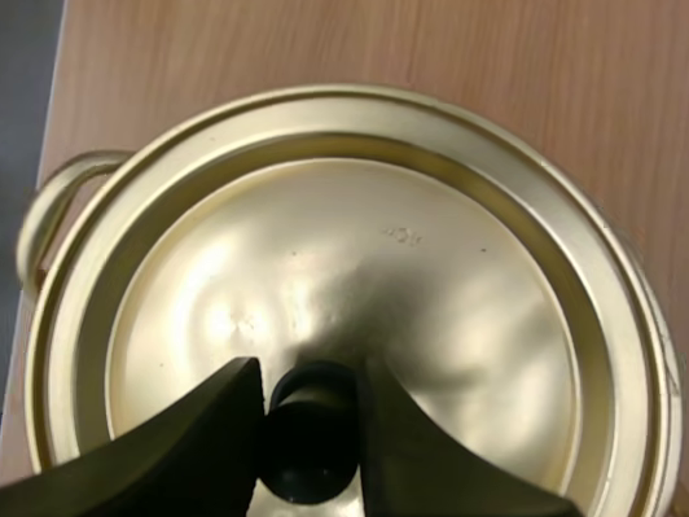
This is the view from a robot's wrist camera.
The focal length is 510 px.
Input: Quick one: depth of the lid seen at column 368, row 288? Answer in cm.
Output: 14.0
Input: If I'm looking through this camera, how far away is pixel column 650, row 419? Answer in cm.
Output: 12.5
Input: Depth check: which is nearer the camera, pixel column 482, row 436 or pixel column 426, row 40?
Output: pixel column 482, row 436
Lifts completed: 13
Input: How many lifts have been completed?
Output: 13 lifts
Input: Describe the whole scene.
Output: A round, shiny gold-coloured pot with its lid on sits on a wooden surface, with a looped handle visible on the left. Two dark gripper fingers reach in from the bottom of the view, on either side of the lid's black knob. A strip of dark grey shows past the edge of the wood at the upper left.
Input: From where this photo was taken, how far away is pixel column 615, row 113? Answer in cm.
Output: 19.5
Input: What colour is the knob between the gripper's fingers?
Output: The knob is black.
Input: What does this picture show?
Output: It shows a gripper at the black knob of a round, gold-coloured metal lid, seen from above.
